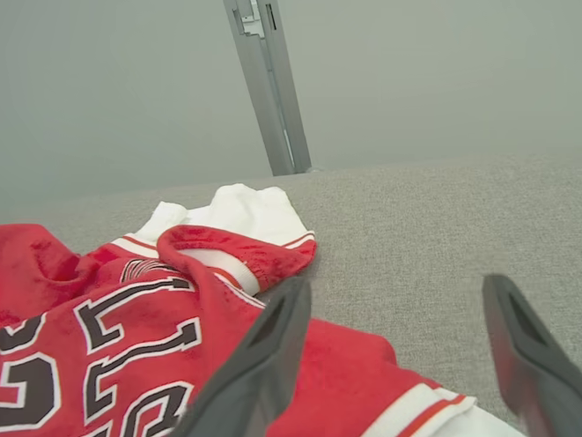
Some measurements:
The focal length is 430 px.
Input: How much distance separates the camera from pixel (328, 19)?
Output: 67.9 centimetres
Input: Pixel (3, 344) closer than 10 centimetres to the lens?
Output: no
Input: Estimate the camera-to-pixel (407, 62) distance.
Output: 68.3 centimetres
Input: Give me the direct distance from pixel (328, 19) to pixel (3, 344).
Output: 60.4 centimetres
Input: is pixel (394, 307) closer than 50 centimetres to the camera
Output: yes
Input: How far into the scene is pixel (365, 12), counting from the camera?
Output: 66.2 centimetres
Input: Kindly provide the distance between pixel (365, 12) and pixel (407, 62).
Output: 9.6 centimetres
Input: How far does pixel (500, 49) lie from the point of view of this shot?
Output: 64.0 centimetres
